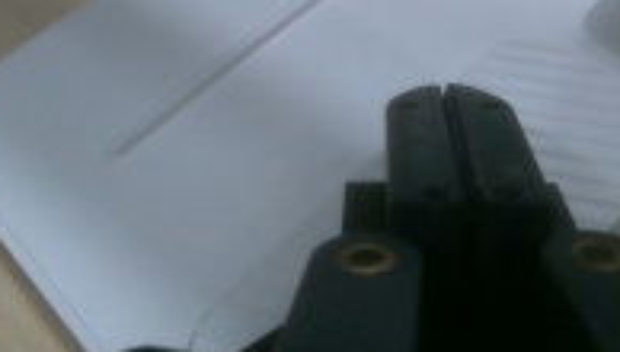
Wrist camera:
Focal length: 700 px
estimated depth of point (583,196) - 110 millimetres.
depth separation point (477,235) to point (433,36) - 59 millimetres.
farther target (point (59,340), point (426,222)) - Point (59,340).
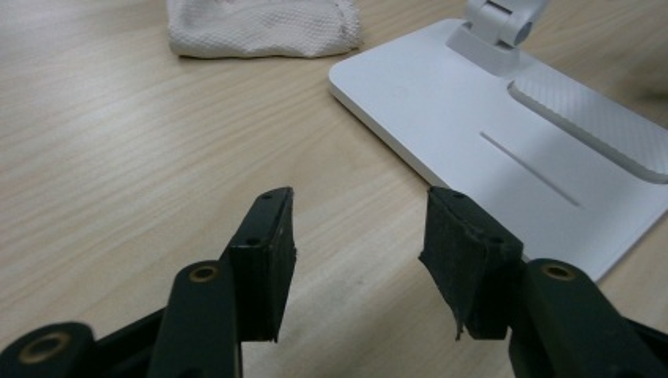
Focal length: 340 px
estimated depth of point (345,156) - 181 millimetres.
depth separation point (434,240) to point (342,166) - 82 millimetres.
farther target (point (547,57), point (544,161)) - Point (547,57).
